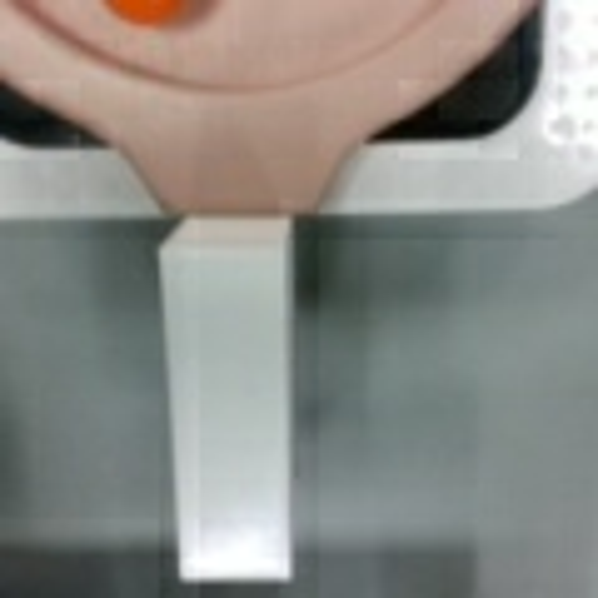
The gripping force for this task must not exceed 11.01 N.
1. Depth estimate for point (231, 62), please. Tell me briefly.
Around 5.4 inches.
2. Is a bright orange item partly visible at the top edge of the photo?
Yes, it is.
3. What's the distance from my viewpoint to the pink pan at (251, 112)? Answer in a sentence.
It's 5.2 inches away.
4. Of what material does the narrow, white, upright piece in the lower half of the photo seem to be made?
It seems to be made of smooth plastic.
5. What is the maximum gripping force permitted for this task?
The maximum permitted gripping force is 11.01 N.
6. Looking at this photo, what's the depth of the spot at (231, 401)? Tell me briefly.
Estimated at 4.8 inches.
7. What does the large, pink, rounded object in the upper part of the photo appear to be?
It appears to be a pan or a similar shallow vessel.
